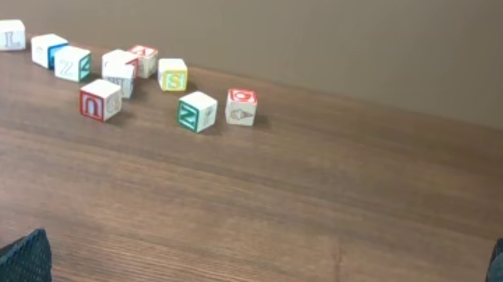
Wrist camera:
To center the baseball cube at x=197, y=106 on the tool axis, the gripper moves 0.076 m left and 0.135 m down.
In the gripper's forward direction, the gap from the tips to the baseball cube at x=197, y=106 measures 0.346 m.
